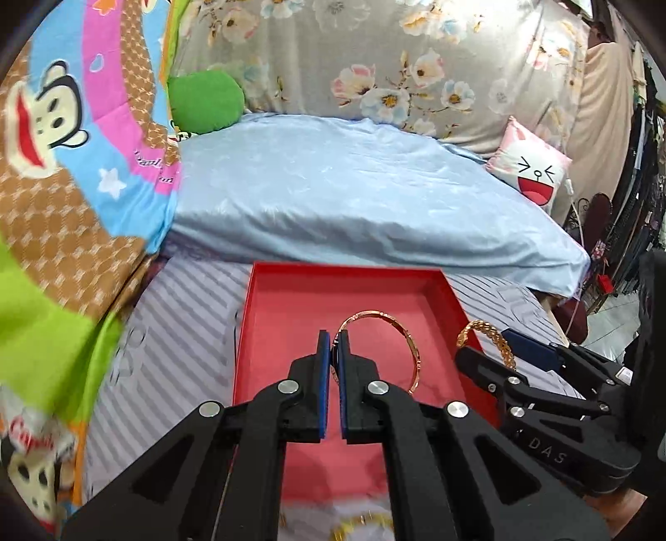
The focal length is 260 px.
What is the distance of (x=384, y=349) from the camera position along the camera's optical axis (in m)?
0.275

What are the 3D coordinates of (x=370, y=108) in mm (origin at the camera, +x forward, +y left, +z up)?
(954, -162, 708)

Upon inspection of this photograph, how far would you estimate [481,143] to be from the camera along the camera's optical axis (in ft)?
3.223

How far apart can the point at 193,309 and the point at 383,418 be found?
0.915 ft

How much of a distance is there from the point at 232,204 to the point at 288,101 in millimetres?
795

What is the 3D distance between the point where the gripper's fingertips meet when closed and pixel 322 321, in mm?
164

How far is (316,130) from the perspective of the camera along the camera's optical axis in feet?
2.735

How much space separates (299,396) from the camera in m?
0.071

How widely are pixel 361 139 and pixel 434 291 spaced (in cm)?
70.8

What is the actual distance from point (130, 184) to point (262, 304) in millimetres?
323

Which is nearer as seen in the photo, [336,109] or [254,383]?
[254,383]

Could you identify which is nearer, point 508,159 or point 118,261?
point 118,261

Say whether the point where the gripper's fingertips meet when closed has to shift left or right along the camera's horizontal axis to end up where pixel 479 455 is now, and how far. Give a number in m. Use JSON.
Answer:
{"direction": "right", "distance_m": 0.036}

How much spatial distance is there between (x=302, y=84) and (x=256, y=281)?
956 millimetres

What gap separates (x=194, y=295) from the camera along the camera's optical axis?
0.291 m

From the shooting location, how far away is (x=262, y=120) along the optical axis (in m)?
0.853

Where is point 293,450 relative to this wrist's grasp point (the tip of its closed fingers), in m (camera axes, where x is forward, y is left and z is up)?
(0.050, 0.034, -0.120)

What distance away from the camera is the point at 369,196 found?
1.574ft

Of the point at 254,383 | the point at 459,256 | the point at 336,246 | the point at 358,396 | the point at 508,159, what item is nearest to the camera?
the point at 358,396

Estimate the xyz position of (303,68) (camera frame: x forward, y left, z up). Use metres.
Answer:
(0.788, 0.120, 0.808)

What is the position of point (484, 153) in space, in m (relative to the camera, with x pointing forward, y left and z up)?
(0.995, -0.736, 0.571)

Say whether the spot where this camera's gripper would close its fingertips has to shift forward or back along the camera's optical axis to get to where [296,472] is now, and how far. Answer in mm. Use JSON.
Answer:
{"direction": "forward", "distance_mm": 34}

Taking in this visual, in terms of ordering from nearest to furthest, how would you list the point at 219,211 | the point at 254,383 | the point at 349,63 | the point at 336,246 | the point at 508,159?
the point at 254,383, the point at 219,211, the point at 336,246, the point at 349,63, the point at 508,159

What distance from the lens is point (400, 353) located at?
273 mm

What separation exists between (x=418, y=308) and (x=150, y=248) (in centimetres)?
40.5

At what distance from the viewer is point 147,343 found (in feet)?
0.743

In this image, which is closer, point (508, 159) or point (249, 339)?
point (249, 339)
